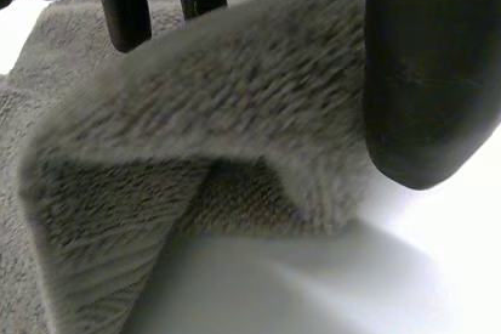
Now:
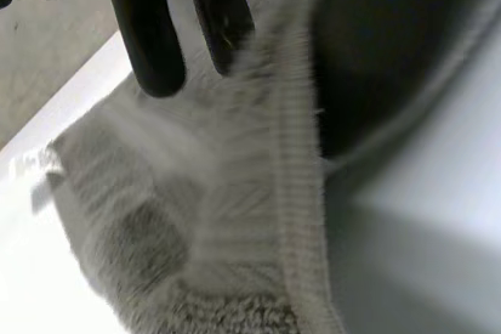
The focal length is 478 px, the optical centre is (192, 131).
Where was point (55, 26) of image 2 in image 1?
out of view
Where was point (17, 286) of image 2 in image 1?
out of view
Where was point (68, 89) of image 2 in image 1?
out of view
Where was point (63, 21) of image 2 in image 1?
out of view
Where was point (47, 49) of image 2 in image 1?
out of view
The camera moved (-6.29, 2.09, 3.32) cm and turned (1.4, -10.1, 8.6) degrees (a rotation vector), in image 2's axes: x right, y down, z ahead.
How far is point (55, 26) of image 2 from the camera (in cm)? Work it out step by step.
Match in image 1: out of view, so can't triangulate
Depth by eye ≈ 66.4 cm
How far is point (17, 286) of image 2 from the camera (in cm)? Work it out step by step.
Match in image 1: out of view, so can't triangulate
Depth by eye ≈ 35.2 cm
